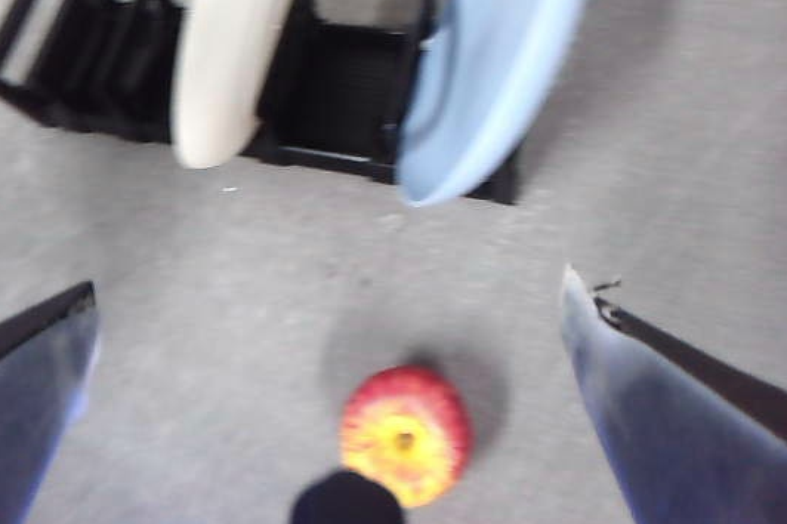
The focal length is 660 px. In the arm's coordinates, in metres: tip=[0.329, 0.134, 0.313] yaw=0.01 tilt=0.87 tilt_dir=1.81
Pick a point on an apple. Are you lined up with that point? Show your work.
Apple: pixel (406, 419)
Spot straight below the gripper: (453, 428)
Error right in the picture: about -0.024 m
Error up in the picture: about 0.004 m
Picture right, in the arm's axes = (cos(yaw), sin(yaw)) = (cos(0.01), sin(0.01)) = (1.000, 0.010)
Picture up, in the arm's axes = (-sin(yaw), cos(yaw)) = (-0.010, 1.000)
Move = error right * picture right + error up * picture up = -0.024 * (1.000, 0.010) + 0.004 * (-0.010, 1.000) = (-0.024, 0.004) m
Target = tip + move = (0.329, 0.134) + (-0.024, 0.004) = (0.305, 0.138) m
Distance to move = sqrt((-0.024)^2 + 0.004^2) = 0.024 m
Lined up (within 0.02 m)? 0.024 >= 0.02, so no
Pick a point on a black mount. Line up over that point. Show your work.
Black mount: pixel (340, 79)
Spot straight below the gripper: (453, 428)
Error right in the picture: about -0.070 m
Error up in the picture: about 0.248 m
Picture right, in the arm's axes = (cos(yaw), sin(yaw)) = (cos(0.01), sin(0.01)) = (1.000, 0.010)
Picture up, in the arm's axes = (-sin(yaw), cos(yaw)) = (-0.010, 1.000)
Move = error right * picture right + error up * picture up = -0.070 * (1.000, 0.010) + 0.248 * (-0.010, 1.000) = (-0.072, 0.247) m
Target = tip + move = (0.329, 0.134) + (-0.072, 0.247) = (0.257, 0.381) m
Distance to move = sqrt((-0.072)^2 + 0.247^2) = 0.257 m
Lined up before moving (within 0.02 m)? 0.257 >= 0.02, so no
